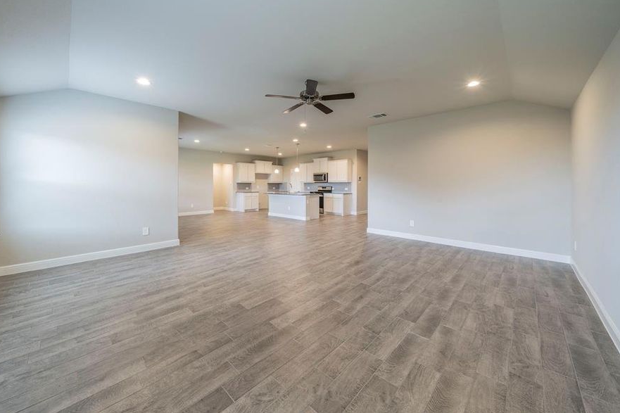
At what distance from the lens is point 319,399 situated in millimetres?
1323

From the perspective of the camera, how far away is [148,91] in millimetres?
3634

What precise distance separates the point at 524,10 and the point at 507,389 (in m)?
2.80

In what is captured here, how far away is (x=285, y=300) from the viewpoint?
2492 millimetres

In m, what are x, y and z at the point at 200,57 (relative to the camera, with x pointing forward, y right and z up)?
(2.69, -1.28, 1.74)

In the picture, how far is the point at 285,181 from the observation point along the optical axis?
12154 mm

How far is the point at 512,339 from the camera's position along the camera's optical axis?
1.89m

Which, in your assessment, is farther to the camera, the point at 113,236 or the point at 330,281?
the point at 113,236

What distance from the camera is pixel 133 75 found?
312 cm

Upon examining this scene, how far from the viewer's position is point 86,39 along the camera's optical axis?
7.63 ft

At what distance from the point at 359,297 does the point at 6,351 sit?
2874 millimetres

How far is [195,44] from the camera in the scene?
244cm

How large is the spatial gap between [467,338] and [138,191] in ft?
17.0

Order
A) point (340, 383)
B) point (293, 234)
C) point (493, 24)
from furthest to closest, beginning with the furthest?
1. point (293, 234)
2. point (493, 24)
3. point (340, 383)

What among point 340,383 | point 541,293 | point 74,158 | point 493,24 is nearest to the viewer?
point 340,383

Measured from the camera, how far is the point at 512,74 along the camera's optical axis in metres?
3.11

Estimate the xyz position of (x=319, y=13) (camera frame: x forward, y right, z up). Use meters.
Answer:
(2.00, 0.08, 1.67)

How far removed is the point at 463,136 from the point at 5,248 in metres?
7.53

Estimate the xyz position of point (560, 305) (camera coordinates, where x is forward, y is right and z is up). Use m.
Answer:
(2.43, 2.58, -1.02)

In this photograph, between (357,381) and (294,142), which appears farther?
(294,142)

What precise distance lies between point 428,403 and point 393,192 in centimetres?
471

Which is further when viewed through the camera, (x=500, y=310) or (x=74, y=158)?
(x=74, y=158)

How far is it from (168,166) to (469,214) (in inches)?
234
